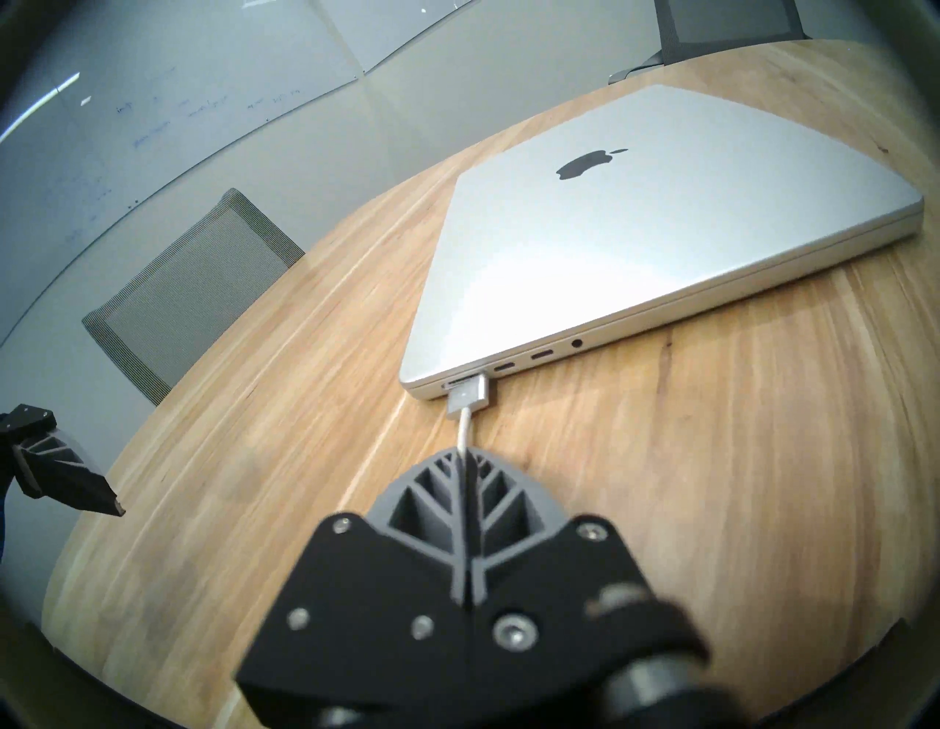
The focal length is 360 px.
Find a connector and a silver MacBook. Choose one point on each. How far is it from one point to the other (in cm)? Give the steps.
Connector: at (471, 393), depth: about 13.1 cm
Silver MacBook: at (670, 203), depth: about 13.9 cm
Difference across the image: about 11.4 cm
Depth difference = 13.9 - 13.1 = 0.8 cm
Straight-line distance = sqrt(difference across the image^2 + depth difference^2) = sqrt(11.4^2 + 0.8^2) = 11.4 cm
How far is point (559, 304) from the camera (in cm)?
12.9
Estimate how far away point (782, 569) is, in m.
0.058
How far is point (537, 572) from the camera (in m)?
0.060
